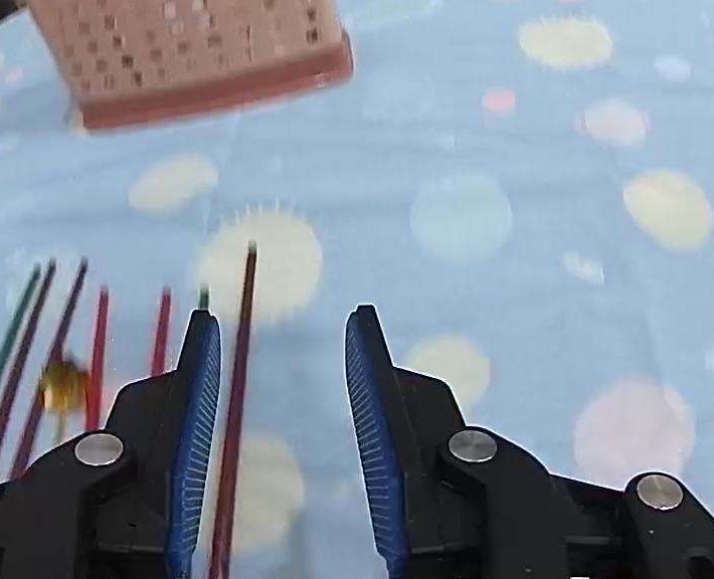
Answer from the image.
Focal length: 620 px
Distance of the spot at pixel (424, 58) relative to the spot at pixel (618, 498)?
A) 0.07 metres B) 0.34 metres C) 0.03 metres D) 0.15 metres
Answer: B)
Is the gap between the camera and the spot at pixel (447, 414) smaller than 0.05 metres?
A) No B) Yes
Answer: A)
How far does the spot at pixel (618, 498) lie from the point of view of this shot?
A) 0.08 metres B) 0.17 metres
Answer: A)
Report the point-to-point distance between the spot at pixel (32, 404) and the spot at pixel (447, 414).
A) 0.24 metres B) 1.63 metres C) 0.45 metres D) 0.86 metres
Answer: A)
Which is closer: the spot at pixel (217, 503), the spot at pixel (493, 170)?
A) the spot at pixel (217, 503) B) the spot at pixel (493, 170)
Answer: A)
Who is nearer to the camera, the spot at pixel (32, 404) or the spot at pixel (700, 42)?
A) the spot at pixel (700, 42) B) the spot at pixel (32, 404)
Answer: B)
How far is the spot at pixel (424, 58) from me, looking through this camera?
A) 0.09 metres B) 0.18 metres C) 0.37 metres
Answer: C)
